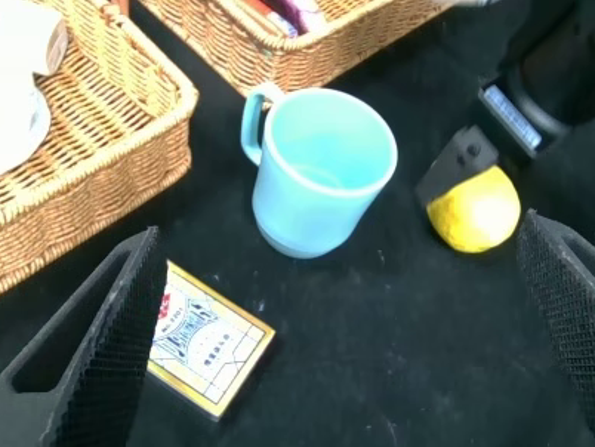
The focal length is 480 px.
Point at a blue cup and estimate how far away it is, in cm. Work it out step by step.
Location: (323, 157)
Edges: (318, 89), (318, 255)
Size in pixels = 255 - 89 = 166 px
Physical size ~ 10.8 cm
Depth = focal length * physical size / size in pixels = 480 * 10.8 / 166 = 31.2 cm
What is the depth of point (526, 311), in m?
0.363
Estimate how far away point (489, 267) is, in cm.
37.5
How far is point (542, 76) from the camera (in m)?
0.258
